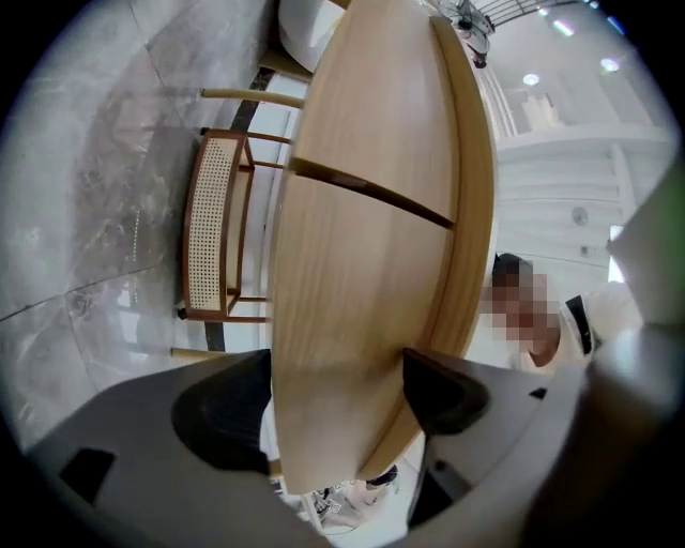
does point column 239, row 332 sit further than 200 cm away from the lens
No
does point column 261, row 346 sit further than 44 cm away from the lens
Yes
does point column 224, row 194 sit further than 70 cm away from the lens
No
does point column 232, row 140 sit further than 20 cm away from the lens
Yes
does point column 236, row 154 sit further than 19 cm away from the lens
Yes
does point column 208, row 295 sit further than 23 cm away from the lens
Yes
